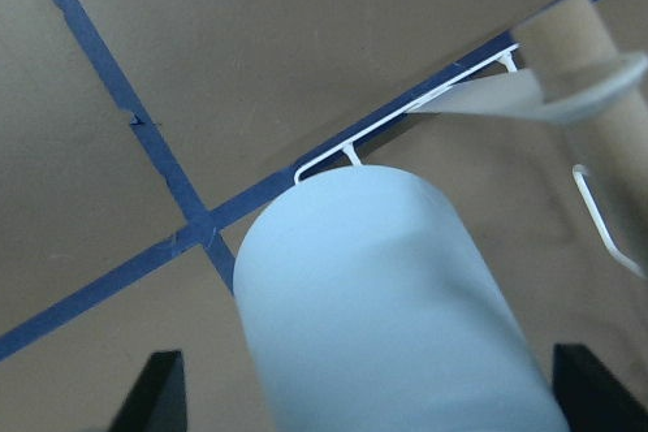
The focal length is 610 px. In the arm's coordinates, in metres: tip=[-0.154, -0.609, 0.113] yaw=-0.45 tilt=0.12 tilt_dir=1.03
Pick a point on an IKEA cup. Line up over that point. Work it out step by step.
IKEA cup: at (394, 338)
Spot straight below the gripper: (365, 362)
Gap right in the picture ≈ 0.004 m
Gap up in the picture ≈ 0.017 m
Picture right, in the arm's axes = (cos(yaw), sin(yaw)) = (cos(-0.45), sin(-0.45)) = (0.900, -0.435)
Picture up, in the arm's axes = (-sin(yaw), cos(yaw)) = (0.435, 0.900)
Move = gap right × picture right + gap up × picture up = 0.004 × (0.900, -0.435) + 0.017 × (0.435, 0.900) = (0.011, 0.014) m
Target = tip + move = (-0.154, -0.609) + (0.011, 0.014) = (-0.143, -0.595) m
Length of the move = √(0.011² + 0.014²) = 0.018 m
Lined up before the move (within 0.02 m)? 0.018 < 0.02, so yes
